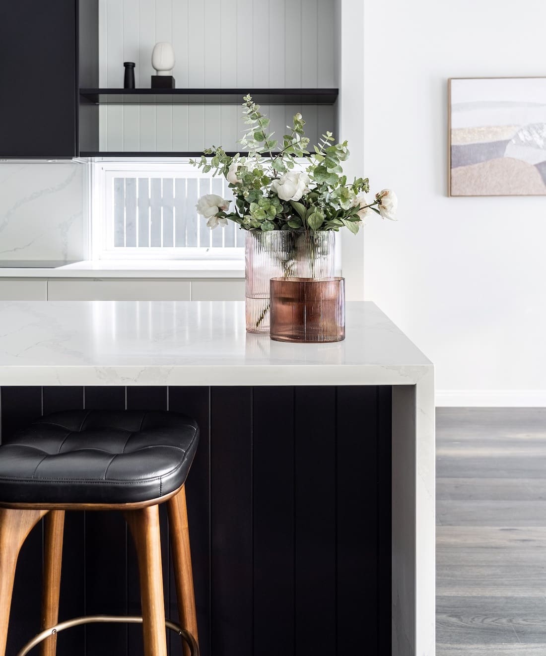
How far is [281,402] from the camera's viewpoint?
1.66 metres

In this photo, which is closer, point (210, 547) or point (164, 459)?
point (164, 459)

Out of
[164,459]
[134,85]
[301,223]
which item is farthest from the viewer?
[134,85]

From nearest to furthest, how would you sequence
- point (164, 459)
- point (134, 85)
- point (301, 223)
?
point (164, 459), point (301, 223), point (134, 85)

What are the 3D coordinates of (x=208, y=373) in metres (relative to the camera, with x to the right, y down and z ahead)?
(-0.11, 0.08, 1.24)

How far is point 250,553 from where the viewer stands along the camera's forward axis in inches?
65.4

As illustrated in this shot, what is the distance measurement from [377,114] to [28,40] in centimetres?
198

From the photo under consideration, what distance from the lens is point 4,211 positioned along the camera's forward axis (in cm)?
412

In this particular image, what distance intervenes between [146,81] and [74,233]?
3.22ft

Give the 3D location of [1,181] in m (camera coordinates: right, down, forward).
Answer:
(-1.59, -0.86, 4.10)

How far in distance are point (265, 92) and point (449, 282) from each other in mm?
1577

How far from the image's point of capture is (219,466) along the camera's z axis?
166cm

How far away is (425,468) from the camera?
128 cm

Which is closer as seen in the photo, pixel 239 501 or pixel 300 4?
pixel 239 501

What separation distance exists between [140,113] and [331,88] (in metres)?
1.11

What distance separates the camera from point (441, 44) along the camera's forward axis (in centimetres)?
411

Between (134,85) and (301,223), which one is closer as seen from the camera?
(301,223)

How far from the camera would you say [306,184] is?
1.41m

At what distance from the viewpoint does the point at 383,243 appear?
13.9ft

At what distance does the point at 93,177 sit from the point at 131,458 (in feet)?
10.8

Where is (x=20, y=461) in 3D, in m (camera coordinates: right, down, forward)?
(-0.43, 0.23, 1.18)

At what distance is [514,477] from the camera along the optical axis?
309 centimetres

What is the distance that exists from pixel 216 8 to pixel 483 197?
6.26ft
